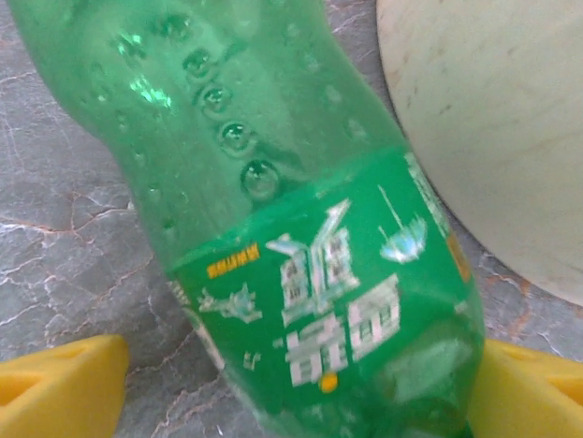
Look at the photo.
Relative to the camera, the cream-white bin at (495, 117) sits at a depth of 95 millimeters.
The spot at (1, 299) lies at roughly 98 millimeters from the camera.
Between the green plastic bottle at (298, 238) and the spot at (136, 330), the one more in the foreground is the green plastic bottle at (298, 238).
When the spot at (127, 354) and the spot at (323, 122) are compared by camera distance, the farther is the spot at (127, 354).
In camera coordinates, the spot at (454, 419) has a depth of 74 millimeters.
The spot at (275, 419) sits 67 millimeters from the camera.
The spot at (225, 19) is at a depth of 64 millimeters.
